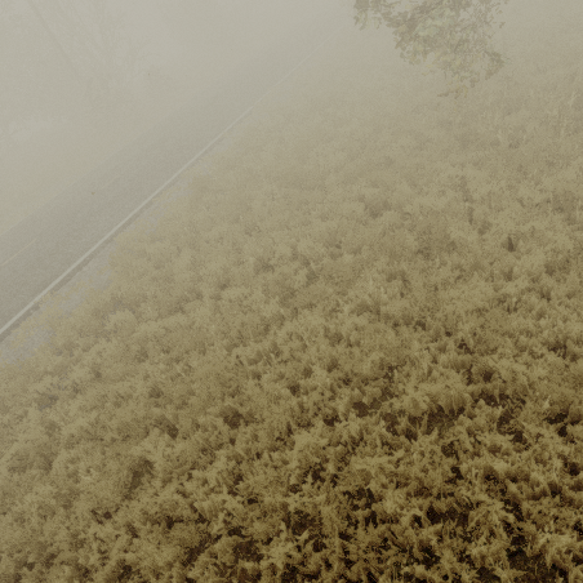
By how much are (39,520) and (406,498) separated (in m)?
5.23

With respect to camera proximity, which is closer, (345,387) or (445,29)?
(345,387)

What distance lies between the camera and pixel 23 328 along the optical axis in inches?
421

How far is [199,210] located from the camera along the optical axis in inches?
488

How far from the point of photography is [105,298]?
32.6 ft

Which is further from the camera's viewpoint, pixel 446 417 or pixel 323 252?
pixel 323 252

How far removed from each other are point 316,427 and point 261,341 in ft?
7.66

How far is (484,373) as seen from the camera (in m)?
5.81

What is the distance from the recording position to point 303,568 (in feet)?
14.8

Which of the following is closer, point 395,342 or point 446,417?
point 446,417

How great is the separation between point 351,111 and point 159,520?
13.8m

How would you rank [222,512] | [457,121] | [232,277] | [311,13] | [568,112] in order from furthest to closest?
[311,13] → [457,121] → [568,112] → [232,277] → [222,512]

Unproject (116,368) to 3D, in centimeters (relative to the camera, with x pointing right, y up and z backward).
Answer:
(-326, -143, -774)

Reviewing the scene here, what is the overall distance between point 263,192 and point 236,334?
597 centimetres

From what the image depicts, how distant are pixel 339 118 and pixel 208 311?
9001 millimetres

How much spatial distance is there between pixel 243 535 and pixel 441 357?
356 cm

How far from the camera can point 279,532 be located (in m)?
4.98

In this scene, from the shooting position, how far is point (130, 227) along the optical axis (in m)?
13.7

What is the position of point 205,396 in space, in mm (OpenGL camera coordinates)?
(-1331, -1636, -6419)

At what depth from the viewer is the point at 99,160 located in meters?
22.1

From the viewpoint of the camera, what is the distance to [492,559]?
12.8 feet

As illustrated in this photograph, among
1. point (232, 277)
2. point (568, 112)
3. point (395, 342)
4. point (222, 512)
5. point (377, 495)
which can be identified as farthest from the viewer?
point (568, 112)

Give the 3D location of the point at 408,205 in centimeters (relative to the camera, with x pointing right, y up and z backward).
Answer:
(240, 176, -847)
